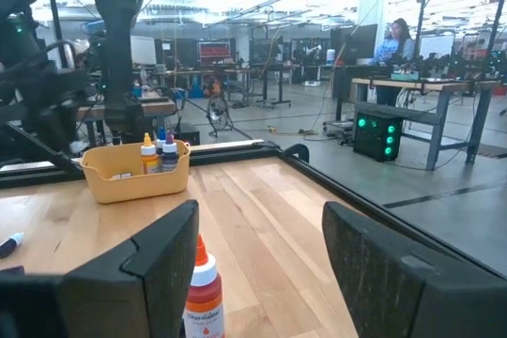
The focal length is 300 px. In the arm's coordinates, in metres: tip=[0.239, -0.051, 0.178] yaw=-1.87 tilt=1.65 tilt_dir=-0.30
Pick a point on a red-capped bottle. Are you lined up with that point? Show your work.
Red-capped bottle: pixel (203, 291)
Where the gripper would land if lowered vertically: below the image
Error right in the image ≈ -0.039 m
Error up in the image ≈ 0.103 m
Image right, in the arm's axes = (cos(yaw), sin(yaw)) = (cos(-1.87), sin(-1.87)) = (-0.295, -0.956)
Image up, in the arm's axes = (-sin(yaw), cos(yaw)) = (0.956, -0.295)
Move = error right × image right + error up × image up = -0.039 × (-0.295, -0.956) + 0.103 × (0.956, -0.295) = (0.110, 0.007) m
New position = tip + move = (0.239, -0.051) + (0.110, 0.007) = (0.349, -0.044) m
Distance to move = √(0.110² + 0.007²) = 0.110 m
Lined up (within 0.02 m)? 0.110 ≥ 0.02, so no
